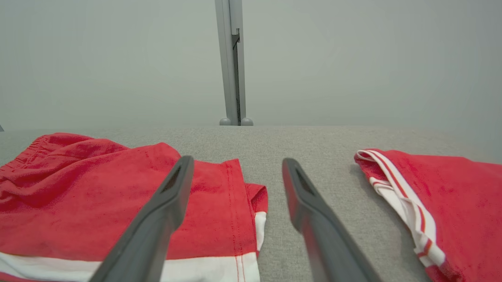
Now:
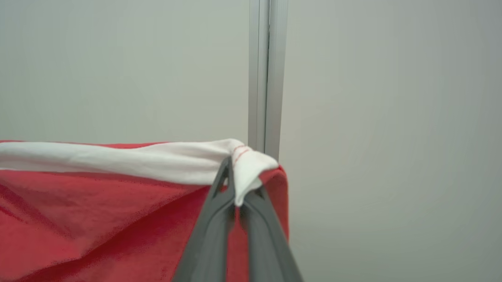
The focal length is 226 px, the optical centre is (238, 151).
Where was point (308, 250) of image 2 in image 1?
[279, 93]
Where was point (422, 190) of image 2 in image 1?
[362, 20]
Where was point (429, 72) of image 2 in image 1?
out of view
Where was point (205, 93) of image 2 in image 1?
out of view
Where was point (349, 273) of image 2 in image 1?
[311, 107]
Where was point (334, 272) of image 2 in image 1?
[299, 109]
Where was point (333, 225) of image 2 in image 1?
[297, 66]
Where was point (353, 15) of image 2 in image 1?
out of view
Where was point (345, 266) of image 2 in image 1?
[308, 101]
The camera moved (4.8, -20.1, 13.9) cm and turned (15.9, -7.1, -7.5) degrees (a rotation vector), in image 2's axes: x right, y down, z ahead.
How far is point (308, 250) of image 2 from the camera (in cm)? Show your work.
Match in image 1: (279, 93)
Lens distortion: small
Corrected for the turn = (279, 93) rotated by (-15.9, 7.1, 7.5) degrees = (310, 164)
Disparity in y = 164 - 250 = -86 px
Pixels from centre = 164 - 151 = 13 px
Depth = (focal length × move down - pixels from centre × move ahead) / disparity = (226 × (-20.1) - 13 × 13.9) / (-86) = (-4542.6 - 180.7) / (-86) = -4723.3 / (-86) = 54.9 cm
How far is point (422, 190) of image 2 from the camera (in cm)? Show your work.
Match in image 1: (362, 20)
Lens distortion: too large to triangulate
Estimated depth ≈ 43.0 cm
